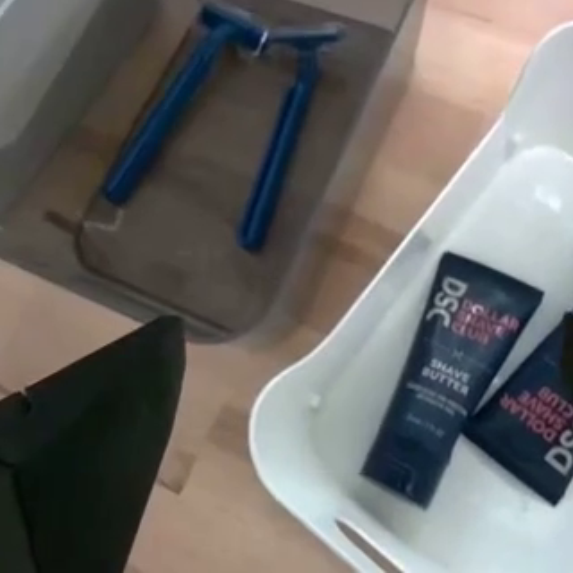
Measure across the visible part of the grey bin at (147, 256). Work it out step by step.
Physical span ≈ 15.3 cm
Opposite edges: (83, 32), (370, 162)
Apparent span = √((370 - 83)² + (162 - 32)²) = 315 px
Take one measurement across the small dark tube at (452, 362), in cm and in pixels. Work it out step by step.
Physical span ≈ 10.1 cm
Opposite edges: (393, 491), (495, 270)
Apparent span = √((495 - 393)² + (491 - 270)²) = 243 px
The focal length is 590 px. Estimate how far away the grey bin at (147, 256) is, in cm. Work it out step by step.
Depth = focal length · physical span / apparent span = 590 · 15.3 / 315 = 28.7 cm
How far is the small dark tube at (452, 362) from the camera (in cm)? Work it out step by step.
Depth = focal length · physical span / apparent span = 590 · 10.1 / 243 = 24.5 cm
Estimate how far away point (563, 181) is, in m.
0.267
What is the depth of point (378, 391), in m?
0.248
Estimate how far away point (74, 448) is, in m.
0.068
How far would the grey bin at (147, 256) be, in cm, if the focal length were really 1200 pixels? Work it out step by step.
Depth = focal length · physical span / apparent span = 1200 · 15.3 / 315 = 58.3 cm
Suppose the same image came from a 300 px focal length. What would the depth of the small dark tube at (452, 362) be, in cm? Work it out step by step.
Depth = focal length · physical span / apparent span = 300 · 10.1 / 243 = 12.5 cm
